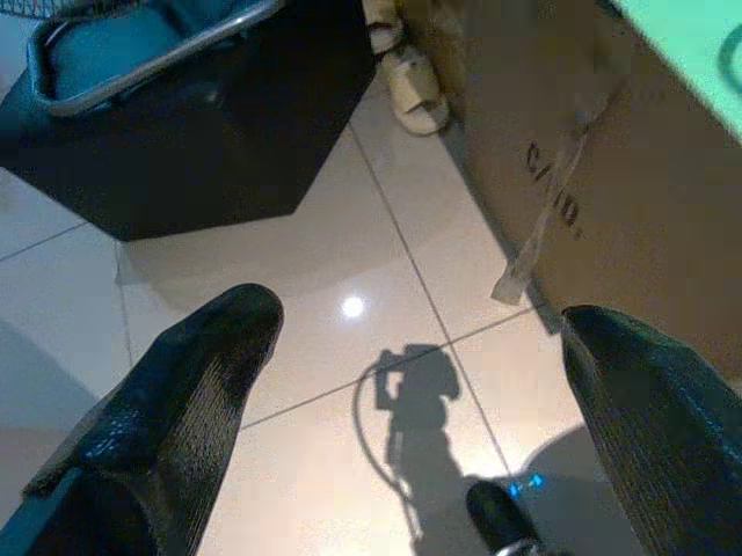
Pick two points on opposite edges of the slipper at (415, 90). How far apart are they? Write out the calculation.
True size: about 8.8 cm
Opposite edges: (392, 100), (437, 81)
Size in pixels = sqrt((437 - 392)^2 + (100 - 81)^2) = 49 px
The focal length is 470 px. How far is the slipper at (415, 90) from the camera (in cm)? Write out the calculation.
Distance from the camera = focal length * true size / size in pixels = 470 * 8.8 / 49 = 84.4 cm
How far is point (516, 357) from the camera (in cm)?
70.3
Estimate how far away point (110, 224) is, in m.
0.841
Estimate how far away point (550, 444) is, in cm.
64.5
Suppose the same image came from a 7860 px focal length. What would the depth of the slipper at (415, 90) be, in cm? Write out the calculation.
Distance from the camera = focal length * true size / size in pixels = 7860 * 8.8 / 49 = 1411.6 cm
